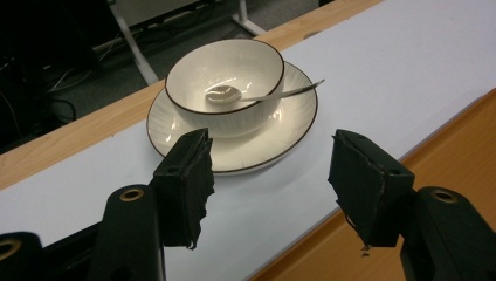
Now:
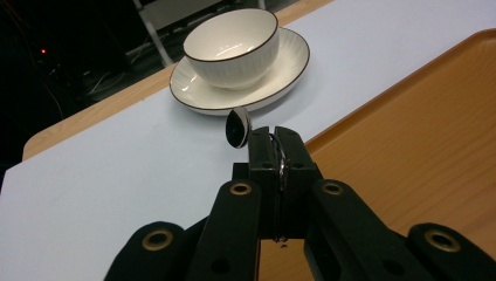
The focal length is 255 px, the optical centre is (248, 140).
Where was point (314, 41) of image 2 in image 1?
[313, 73]
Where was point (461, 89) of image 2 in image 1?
[488, 156]
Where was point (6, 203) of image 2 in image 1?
out of view
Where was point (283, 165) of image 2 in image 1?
out of view
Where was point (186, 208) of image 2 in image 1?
out of view
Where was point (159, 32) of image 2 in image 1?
[132, 28]
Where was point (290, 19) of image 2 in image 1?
[285, 41]
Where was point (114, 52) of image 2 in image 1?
[80, 47]
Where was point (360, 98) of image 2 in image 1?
hidden
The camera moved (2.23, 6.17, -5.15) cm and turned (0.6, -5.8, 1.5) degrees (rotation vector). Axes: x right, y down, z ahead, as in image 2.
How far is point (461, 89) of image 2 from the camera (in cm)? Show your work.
In image 1: (488, 156)
Lens distortion: small
Without the rotation = (488, 156) rotated by (-0.6, 5.8, -1.5) degrees = (543, 153)
Parallax in x = 543 - 461 = 82 px
Pixels from centre = 543 - 248 = 295 px
Depth = (focal length * move right - pixels from centre * move ahead) / parallax = (255 * 2.23 - 295 * (-5.15)) / 82 = (568.65 - (-1519.25)) / 82 = 2087.9 / 82 = 25.5 cm
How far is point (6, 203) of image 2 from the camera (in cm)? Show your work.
In image 1: out of view, so can't triangulate
Depth by eye ≈ 29.7 cm
